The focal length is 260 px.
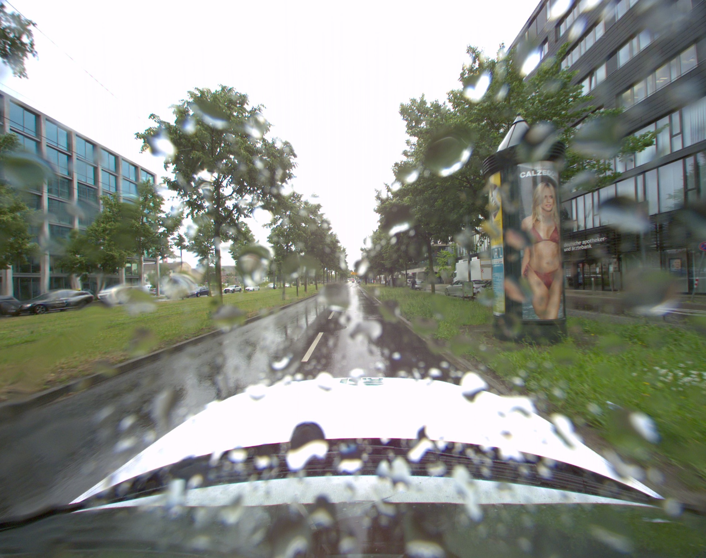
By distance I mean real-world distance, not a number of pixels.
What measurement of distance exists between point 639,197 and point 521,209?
962 inches

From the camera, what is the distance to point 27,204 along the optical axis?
2164cm

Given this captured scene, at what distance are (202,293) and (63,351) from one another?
114 ft

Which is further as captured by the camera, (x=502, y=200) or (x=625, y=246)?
(x=625, y=246)

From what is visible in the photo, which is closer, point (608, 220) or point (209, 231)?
point (608, 220)

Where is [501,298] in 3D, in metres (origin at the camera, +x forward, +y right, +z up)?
(6.27, 3.42, -0.50)

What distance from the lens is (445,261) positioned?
59.8m

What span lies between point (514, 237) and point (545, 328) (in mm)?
2057

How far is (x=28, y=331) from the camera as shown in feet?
30.4

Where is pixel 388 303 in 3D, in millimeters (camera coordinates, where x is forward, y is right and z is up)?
(16818, 1927, -1654)

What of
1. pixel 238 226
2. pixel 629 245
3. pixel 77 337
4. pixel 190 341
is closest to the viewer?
pixel 190 341

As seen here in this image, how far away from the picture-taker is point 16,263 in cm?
2312

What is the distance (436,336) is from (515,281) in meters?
2.23

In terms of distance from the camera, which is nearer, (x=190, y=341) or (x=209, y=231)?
(x=190, y=341)

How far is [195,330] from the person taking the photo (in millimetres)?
7529

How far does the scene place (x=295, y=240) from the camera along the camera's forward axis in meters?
19.8

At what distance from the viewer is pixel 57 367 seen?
178 inches

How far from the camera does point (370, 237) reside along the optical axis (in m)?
40.8

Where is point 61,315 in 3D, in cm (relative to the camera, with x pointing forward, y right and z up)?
(1501, -1684, -213)

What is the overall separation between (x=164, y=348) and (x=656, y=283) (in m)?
26.6

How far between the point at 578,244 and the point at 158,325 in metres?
29.0

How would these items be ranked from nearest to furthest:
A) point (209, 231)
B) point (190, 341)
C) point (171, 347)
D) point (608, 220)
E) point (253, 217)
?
point (171, 347) → point (190, 341) → point (253, 217) → point (608, 220) → point (209, 231)

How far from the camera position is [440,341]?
646cm
